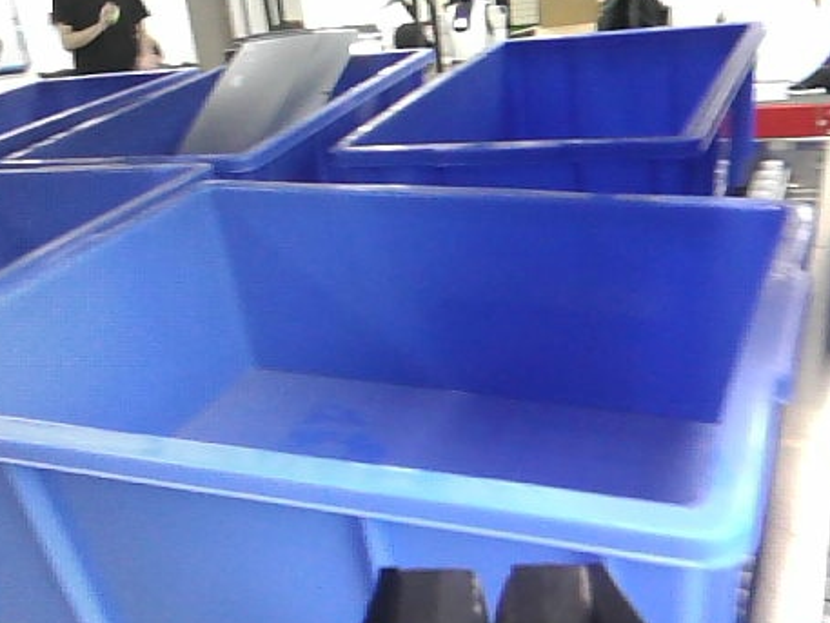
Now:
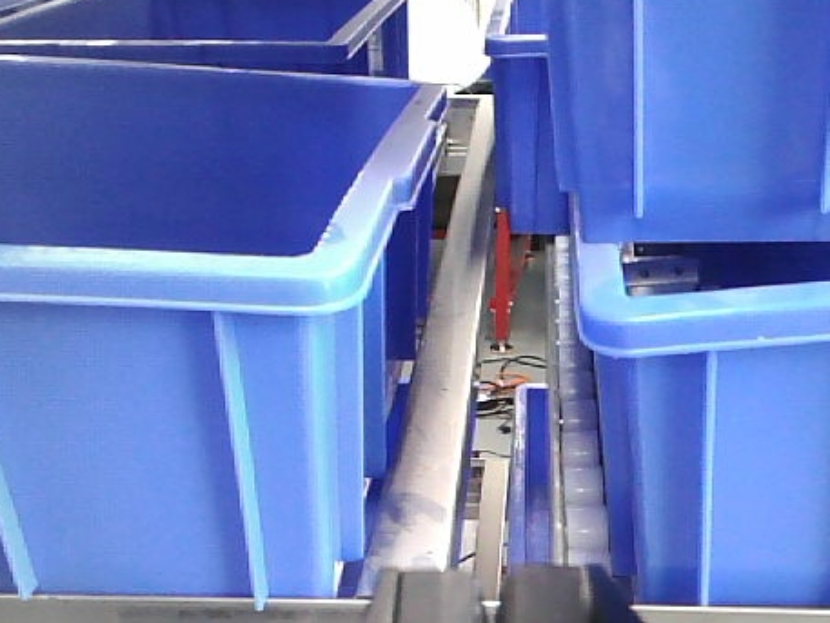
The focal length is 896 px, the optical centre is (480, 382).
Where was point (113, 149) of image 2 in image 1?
[484, 270]
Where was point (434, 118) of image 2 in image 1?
[805, 267]
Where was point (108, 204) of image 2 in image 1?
[477, 317]
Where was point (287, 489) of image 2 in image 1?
out of view
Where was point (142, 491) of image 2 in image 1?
out of view
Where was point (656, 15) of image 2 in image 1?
out of view
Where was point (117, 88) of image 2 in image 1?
[491, 215]
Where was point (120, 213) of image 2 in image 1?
[487, 326]
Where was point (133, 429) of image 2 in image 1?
out of view
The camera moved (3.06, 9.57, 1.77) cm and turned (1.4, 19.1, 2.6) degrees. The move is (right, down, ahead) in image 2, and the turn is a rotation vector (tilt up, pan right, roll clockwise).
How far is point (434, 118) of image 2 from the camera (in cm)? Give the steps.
Same point in image 1: (805, 267)
Lens distortion: small
Corrected for the turn = (805, 267) rotated by (-1.4, -19.1, -2.6) degrees = (488, 288)
Parallax in y = 288 - 118 = 170 px
Pixels from centre = 288 - 382 = -94 px
Depth = (focal length * move down - pixels from centre * move ahead) / parallax = (896 * 9.57 - (-94) * 1.77) / 170 = (8574.72 - (-166.38)) / 170 = 8741.1 / 170 = 51.4 cm
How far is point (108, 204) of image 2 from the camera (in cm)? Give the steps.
Same point in image 1: (477, 317)
Lens distortion: small
Corrected for the turn = (477, 317) rotated by (-1.4, -19.1, -2.6) degrees = (164, 343)
Parallax in y = 343 - 204 = 139 px
Pixels from centre = 343 - 382 = -39 px
Depth = (focal length * move down - pixels from centre * move ahead) / parallax = (896 * 9.57 - (-39) * 1.77) / 139 = (8574.72 - (-69.03)) / 139 = 8643.75 / 139 = 62.2 cm
